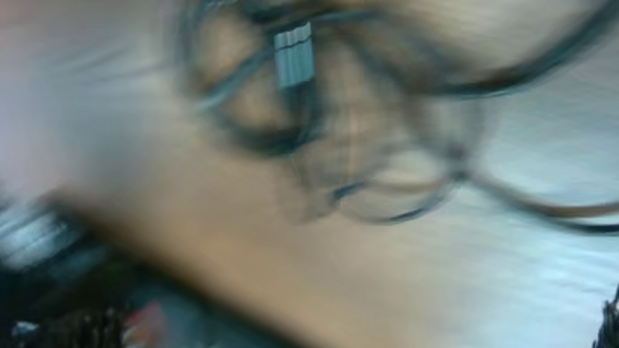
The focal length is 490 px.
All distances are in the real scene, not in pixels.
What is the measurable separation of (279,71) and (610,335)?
0.716 feet

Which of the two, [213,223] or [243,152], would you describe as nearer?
[243,152]

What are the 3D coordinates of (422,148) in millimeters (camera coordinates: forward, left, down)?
(238, -56, -13)

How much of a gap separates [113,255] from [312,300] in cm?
21.8

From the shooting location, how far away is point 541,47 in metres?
0.180

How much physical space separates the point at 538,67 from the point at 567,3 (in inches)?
1.03

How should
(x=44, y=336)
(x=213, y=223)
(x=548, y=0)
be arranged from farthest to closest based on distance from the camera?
(x=213, y=223) → (x=548, y=0) → (x=44, y=336)

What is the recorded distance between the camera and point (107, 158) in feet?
1.501

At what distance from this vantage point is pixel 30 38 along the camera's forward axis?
1.429 feet

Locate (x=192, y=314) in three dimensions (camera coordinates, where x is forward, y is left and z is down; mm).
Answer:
(447, 102, 123)

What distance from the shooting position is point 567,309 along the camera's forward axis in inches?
9.04

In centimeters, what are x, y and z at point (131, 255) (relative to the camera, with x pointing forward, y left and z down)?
(48.1, 16.5, 7.6)

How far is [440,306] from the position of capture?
0.284m

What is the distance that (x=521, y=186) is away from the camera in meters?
0.213

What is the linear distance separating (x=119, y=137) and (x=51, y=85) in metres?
0.090

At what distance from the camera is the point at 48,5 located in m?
0.390

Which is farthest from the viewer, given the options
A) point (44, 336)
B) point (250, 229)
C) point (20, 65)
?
point (20, 65)

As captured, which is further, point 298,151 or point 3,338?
point 3,338

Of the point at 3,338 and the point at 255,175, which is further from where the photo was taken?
the point at 3,338

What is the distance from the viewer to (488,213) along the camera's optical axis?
23.1cm

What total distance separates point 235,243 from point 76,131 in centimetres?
19.7

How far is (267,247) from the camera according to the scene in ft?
1.203

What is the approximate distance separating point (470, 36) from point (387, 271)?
0.156m
